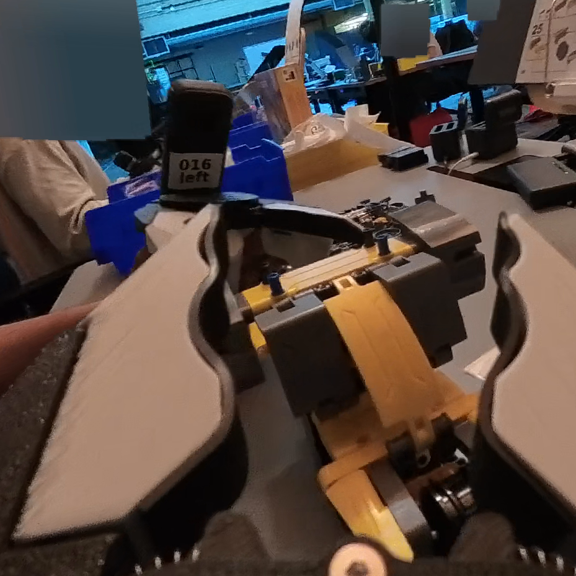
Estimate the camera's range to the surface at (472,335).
The surface at (472,335) sits about 34.1 centimetres away.
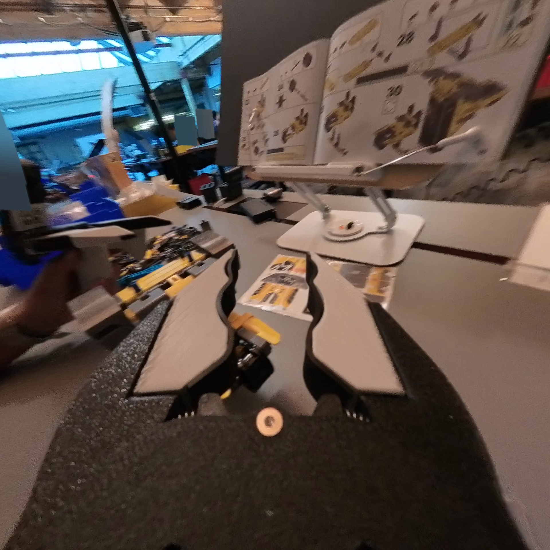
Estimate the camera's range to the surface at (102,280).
The surface at (102,280) sits about 28.5 centimetres away.
